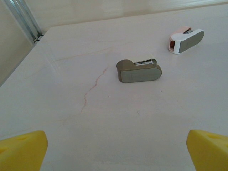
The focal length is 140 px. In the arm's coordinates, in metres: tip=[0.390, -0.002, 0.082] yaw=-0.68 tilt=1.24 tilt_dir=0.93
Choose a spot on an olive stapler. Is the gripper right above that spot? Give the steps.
Olive stapler: pixel (139, 71)
Spot straight below the gripper: (125, 167)
Error right in the picture: about 0.029 m
Error up in the picture: about 0.117 m
Picture right, in the arm's axes = (cos(yaw), sin(yaw)) = (cos(-0.68), sin(-0.68)) = (0.778, -0.629)
Picture up, in the arm's axes = (-sin(yaw), cos(yaw)) = (0.629, 0.778)
Move = error right * picture right + error up * picture up = 0.029 * (0.778, -0.629) + 0.117 * (0.629, 0.778) = (0.096, 0.073) m
Goal = tip + move = (0.390, -0.002) + (0.096, 0.073) = (0.486, 0.071) m
Length of the move = sqrt(0.096^2 + 0.073^2) = 0.121 m
Lined up (within 0.02 m)? 0.121 >= 0.02, so no
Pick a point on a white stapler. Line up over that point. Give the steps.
White stapler: pixel (186, 39)
Spot straight below the gripper: (125, 167)
Error right in the picture: about 0.116 m
Error up in the picture: about 0.179 m
Picture right, in the arm's axes = (cos(yaw), sin(yaw)) = (cos(-0.68), sin(-0.68)) = (0.778, -0.629)
Picture up, in the arm's axes = (-sin(yaw), cos(yaw)) = (0.629, 0.778)
Move = error right * picture right + error up * picture up = 0.116 * (0.778, -0.629) + 0.179 * (0.629, 0.778) = (0.203, 0.066) m
Goal = tip + move = (0.390, -0.002) + (0.203, 0.066) = (0.593, 0.064) m
Length of the move = sqrt(0.203^2 + 0.066^2) = 0.213 m
Lined up already (within 0.02 m)? 0.213 >= 0.02, so no
